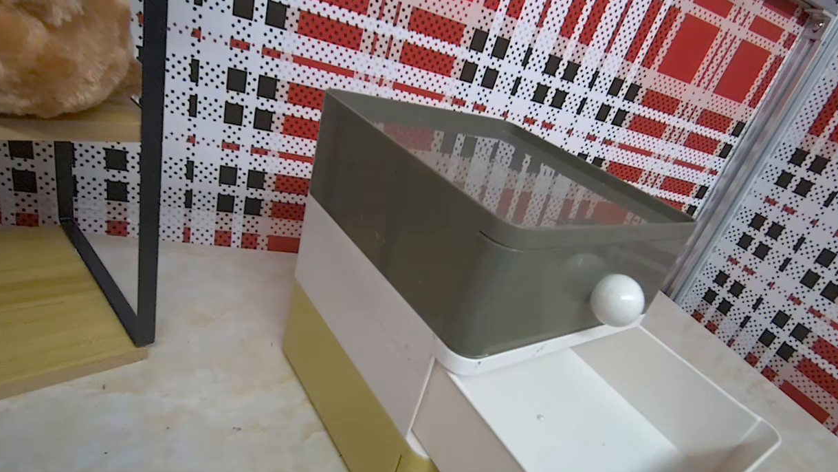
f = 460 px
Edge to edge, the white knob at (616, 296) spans 2.8 cm.
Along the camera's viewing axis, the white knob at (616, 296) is 25.9 cm out.
